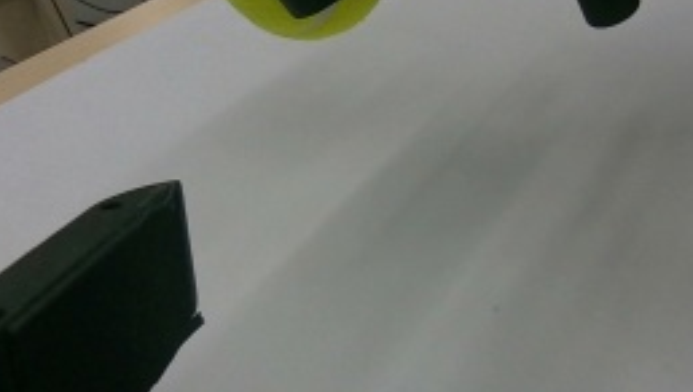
**Need the camera-distance difference: the spot at pixel (264, 275) minus the spot at pixel (549, 374). No need to be exact. Use a full sentence.**
In this image, the spot at pixel (264, 275) is behind the spot at pixel (549, 374) by roughly 58 mm.

**If I drew a straight line from the spot at pixel (401, 331) to the spot at pixel (288, 175), how long would it be? No need to be exact. Use a full sentence.**
Taking depth into account, the spot at pixel (401, 331) and the spot at pixel (288, 175) are 117 mm apart.

**Judging from the image, how far is the spot at pixel (479, 347) from the spot at pixel (441, 30)? No need to be exact. Use a full sentence.**
The real-world distance between the spot at pixel (479, 347) and the spot at pixel (441, 30) is approximately 266 mm.

**what depth is the spot at pixel (401, 331) at
No need to be exact. Tell me briefly.**
The depth of the spot at pixel (401, 331) is 234 mm.

